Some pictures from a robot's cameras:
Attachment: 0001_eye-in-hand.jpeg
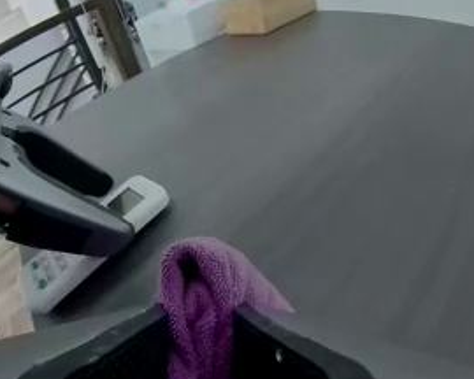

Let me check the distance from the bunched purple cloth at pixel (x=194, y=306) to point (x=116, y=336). 1.3 inches
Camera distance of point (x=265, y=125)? Close to 10.7 inches.
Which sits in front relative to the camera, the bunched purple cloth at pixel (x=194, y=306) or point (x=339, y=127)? The bunched purple cloth at pixel (x=194, y=306) is nearer the lens.
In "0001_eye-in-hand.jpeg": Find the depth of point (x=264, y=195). The depth is 8.0 inches.
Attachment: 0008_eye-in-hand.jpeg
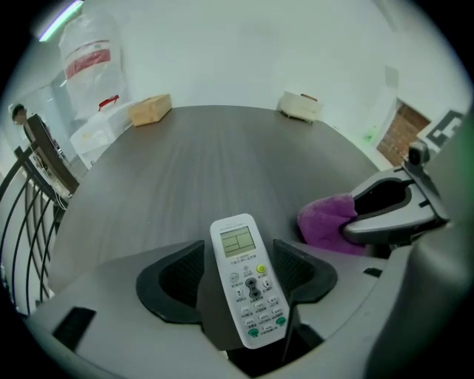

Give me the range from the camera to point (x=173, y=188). Looks like 6.2 inches.
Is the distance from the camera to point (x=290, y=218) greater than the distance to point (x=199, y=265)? Yes.
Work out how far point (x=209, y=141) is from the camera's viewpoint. Roughly 10.0 inches from the viewpoint.
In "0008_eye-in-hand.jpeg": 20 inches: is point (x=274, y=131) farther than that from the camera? No.
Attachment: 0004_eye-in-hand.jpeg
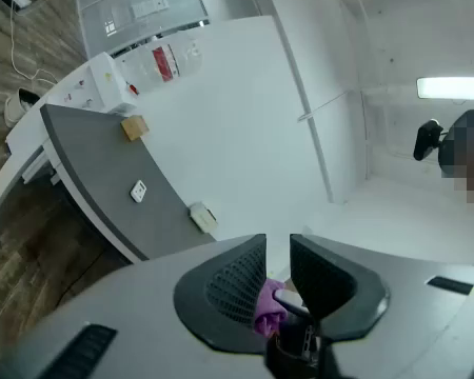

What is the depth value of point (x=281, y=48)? 40.0 inches from the camera.
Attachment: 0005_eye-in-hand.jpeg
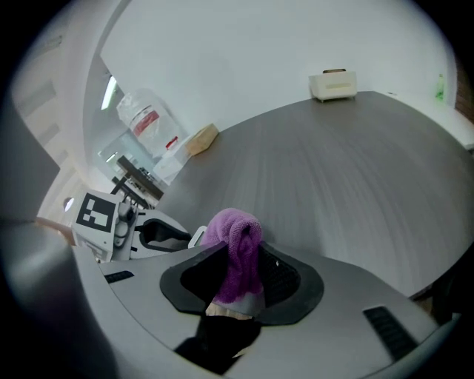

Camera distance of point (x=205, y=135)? Roughly 23.1 inches.
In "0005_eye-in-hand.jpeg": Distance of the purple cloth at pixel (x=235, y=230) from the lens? Around 4.0 inches.
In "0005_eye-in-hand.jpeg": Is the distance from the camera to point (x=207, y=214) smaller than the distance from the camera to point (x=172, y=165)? Yes.
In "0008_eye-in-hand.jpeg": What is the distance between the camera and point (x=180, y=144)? Its depth is about 9.4 inches.
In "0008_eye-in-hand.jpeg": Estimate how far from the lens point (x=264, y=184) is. Depth: 7.1 inches.
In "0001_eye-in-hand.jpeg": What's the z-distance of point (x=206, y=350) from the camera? Approximately 3.8 inches.
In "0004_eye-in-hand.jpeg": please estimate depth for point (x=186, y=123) Roughly 41.9 inches.
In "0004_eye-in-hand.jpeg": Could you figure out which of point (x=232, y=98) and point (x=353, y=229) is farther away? That would be point (x=353, y=229).
